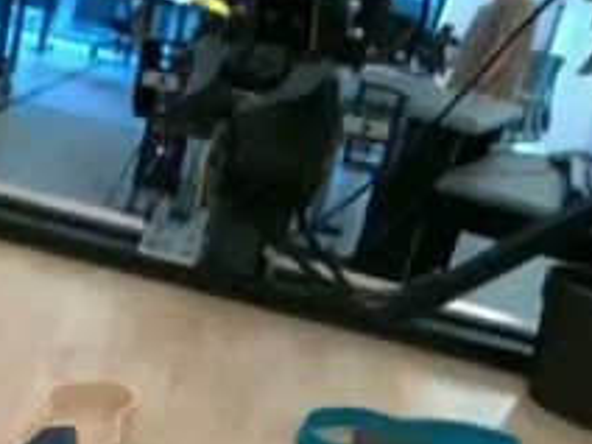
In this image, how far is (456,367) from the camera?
0.74 meters

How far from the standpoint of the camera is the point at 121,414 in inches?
19.68

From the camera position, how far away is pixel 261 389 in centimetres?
59.2

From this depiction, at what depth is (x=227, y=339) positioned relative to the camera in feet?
2.18

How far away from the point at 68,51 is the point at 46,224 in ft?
13.55

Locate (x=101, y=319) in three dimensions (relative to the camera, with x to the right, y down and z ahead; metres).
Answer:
(-0.139, 0.070, 0.630)

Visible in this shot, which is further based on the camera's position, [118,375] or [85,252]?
[85,252]

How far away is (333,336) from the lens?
736 millimetres

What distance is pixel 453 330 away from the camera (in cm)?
77.4

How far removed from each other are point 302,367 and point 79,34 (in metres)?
4.28

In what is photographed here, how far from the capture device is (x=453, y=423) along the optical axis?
1.950ft

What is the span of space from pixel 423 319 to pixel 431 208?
0.49 metres

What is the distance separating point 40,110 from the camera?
15.497ft

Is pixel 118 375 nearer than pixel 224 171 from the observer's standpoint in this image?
Yes

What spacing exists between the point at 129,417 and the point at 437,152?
0.82 metres

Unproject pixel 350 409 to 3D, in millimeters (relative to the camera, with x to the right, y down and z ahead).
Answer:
(32, 118, 577)
